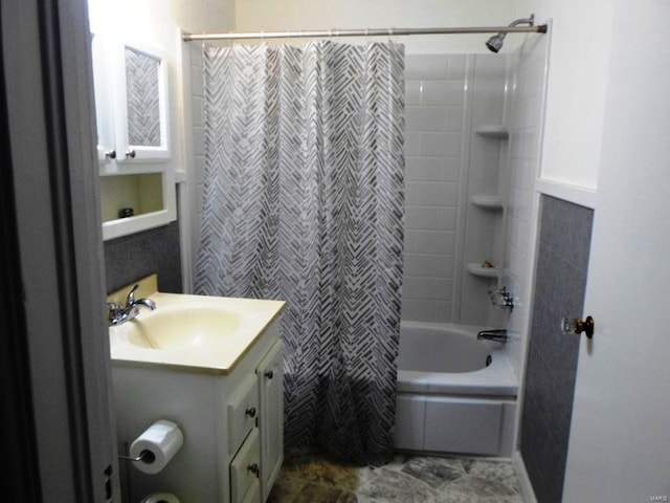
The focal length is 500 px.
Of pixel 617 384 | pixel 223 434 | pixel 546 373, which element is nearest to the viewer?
pixel 617 384

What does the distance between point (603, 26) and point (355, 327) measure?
4.59 feet

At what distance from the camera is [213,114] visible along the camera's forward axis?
2.17 metres

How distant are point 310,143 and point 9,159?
1.71 m

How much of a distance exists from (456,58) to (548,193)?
3.97ft

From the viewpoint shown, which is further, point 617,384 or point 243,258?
point 243,258

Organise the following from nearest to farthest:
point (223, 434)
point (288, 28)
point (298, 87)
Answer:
point (223, 434), point (298, 87), point (288, 28)

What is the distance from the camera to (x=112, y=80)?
1599 mm

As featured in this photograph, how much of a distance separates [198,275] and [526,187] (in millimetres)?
1511

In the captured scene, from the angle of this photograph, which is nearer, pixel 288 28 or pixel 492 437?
pixel 492 437

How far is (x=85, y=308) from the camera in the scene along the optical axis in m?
0.52

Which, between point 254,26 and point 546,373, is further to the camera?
point 254,26

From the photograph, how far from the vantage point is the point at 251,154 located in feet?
7.07

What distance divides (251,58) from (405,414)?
168 centimetres

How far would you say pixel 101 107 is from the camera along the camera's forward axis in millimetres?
1572

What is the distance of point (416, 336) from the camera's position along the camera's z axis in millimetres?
2947

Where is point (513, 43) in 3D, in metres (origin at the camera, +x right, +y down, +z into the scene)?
(0.93, -1.09, 2.63)

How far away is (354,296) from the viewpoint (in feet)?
7.09

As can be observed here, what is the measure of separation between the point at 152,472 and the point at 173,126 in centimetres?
133

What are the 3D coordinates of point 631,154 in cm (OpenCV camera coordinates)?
(61, -20, 103)

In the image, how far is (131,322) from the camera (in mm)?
1656

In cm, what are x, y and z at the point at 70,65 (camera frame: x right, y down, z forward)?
(-26, -18, 49)

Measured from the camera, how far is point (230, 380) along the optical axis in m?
1.41
